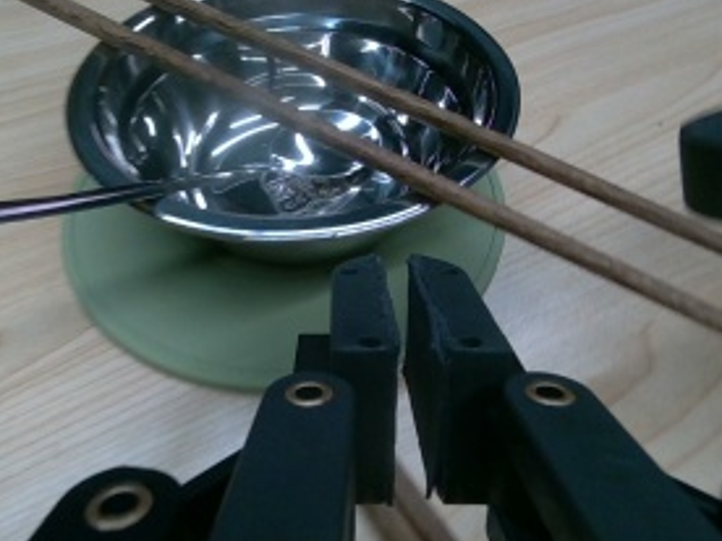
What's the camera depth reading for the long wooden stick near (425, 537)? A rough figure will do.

14 cm.

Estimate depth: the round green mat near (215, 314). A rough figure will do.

18 cm.

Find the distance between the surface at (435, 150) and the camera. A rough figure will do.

19 cm.

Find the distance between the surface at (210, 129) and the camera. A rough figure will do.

21 cm.

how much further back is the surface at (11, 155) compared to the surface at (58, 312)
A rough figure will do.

5 cm.

